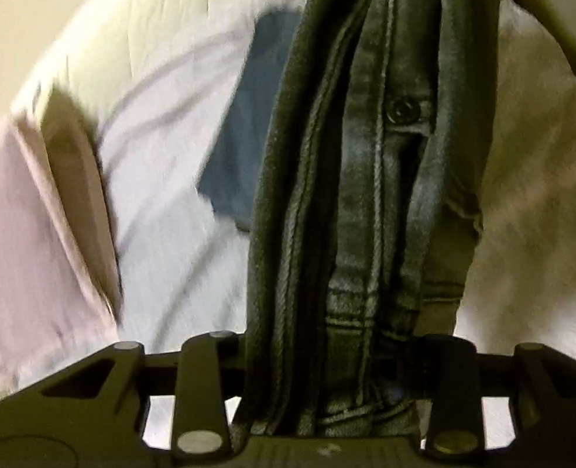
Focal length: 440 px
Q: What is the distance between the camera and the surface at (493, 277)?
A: About 35.8 cm
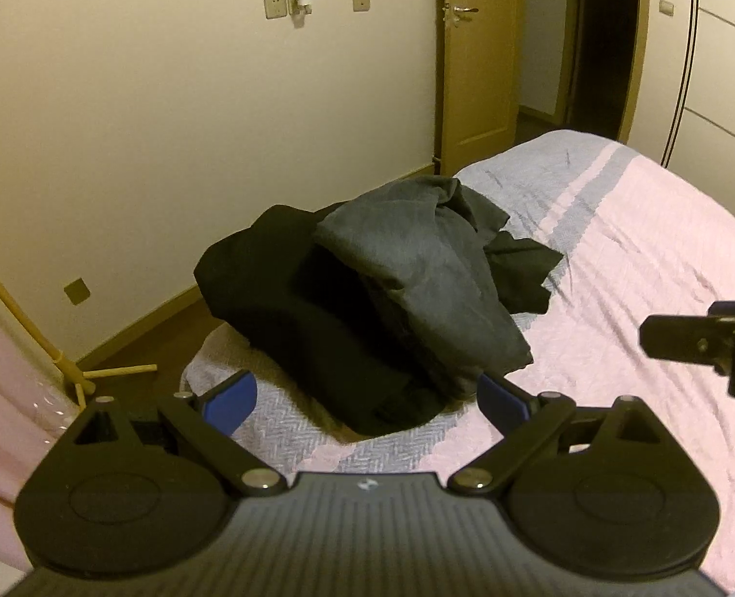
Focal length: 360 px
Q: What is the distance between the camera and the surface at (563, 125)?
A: About 270.6 cm
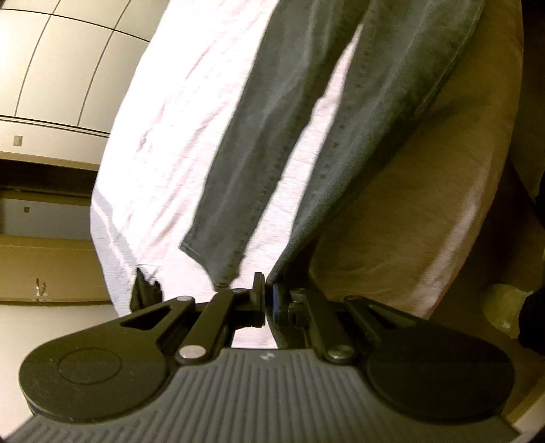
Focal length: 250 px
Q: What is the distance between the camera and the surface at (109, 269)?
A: About 85.6 cm
